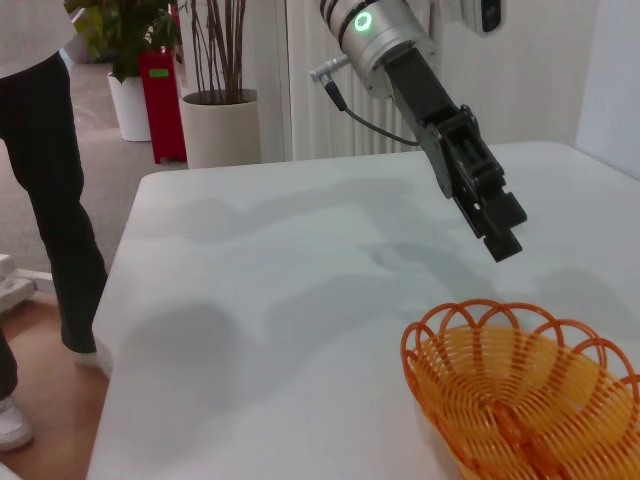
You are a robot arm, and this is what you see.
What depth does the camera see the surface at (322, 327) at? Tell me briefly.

Approximately 455mm.

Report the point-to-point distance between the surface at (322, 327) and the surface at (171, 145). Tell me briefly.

My estimate is 2694mm.

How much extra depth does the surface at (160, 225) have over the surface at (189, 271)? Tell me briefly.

That's about 101mm.

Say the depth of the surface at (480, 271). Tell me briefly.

Looks like 525mm.

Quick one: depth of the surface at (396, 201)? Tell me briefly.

Its depth is about 686mm.

